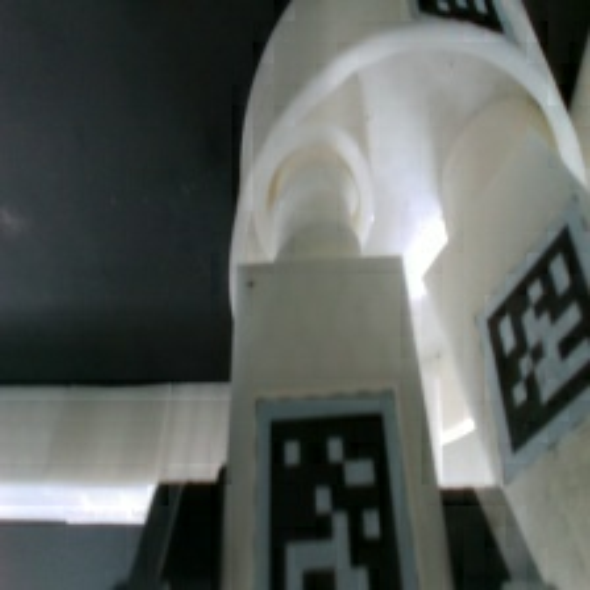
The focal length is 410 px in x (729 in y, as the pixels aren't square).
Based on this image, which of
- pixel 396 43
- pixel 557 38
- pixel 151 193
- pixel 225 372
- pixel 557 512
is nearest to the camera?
pixel 557 512

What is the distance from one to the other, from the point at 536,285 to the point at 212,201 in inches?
4.13

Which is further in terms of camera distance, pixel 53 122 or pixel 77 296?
pixel 77 296

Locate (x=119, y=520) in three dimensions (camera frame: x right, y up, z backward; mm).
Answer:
(-83, -60, -194)

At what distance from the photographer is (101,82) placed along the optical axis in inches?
5.23

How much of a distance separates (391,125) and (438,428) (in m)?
0.080

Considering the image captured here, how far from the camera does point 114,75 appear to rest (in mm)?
132

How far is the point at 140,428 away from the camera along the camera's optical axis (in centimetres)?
19.0

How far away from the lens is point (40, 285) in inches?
6.83

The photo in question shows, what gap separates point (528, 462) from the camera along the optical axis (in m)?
0.081

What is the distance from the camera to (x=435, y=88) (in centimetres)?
11.3

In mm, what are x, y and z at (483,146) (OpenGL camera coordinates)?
(49, 22, -112)

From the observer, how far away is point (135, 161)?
0.477 feet

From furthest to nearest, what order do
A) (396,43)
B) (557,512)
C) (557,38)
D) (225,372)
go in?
(225,372) > (557,38) > (396,43) > (557,512)

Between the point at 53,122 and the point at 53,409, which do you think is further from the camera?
the point at 53,409

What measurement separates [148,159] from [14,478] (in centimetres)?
11.1

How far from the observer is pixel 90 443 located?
189mm

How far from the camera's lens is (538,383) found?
0.083 m

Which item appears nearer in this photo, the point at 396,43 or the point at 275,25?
the point at 396,43

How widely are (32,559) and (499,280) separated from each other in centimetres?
31.9

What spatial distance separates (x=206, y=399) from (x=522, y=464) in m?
0.141

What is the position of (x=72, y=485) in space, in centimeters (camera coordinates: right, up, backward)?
(-9.9, -4.8, -18.3)

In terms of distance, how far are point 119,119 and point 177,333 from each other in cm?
6.2
